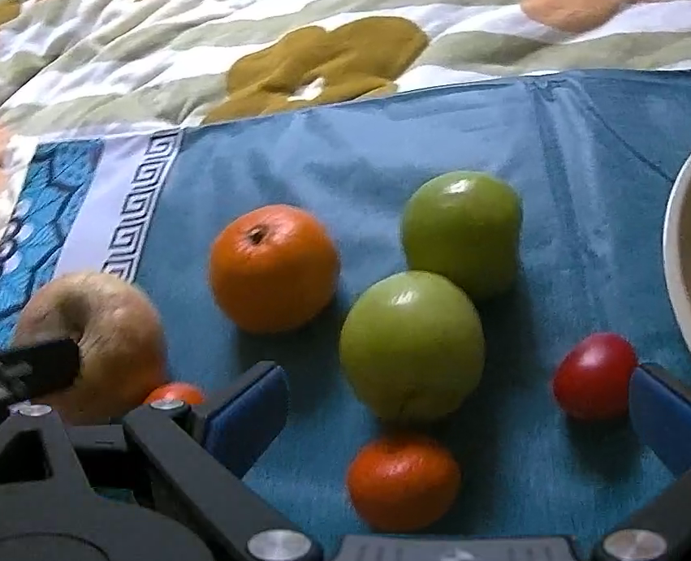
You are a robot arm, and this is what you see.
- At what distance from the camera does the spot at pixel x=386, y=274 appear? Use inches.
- Roughly 11 in
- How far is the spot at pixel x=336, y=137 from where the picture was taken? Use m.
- Roughly 0.33 m
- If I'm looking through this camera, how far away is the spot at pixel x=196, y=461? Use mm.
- Roughly 81 mm
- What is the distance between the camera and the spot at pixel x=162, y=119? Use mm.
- Roughly 747 mm
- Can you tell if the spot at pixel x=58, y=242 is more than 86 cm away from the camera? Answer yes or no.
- No
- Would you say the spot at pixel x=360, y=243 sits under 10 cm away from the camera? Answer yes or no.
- No
